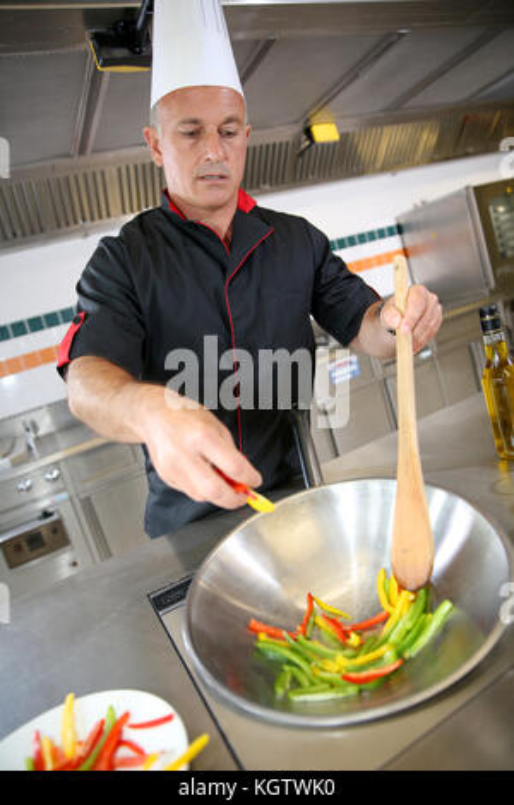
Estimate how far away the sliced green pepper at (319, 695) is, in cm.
56.2
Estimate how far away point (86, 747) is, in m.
0.54
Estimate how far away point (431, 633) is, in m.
0.62
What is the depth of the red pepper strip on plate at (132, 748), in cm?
51.9
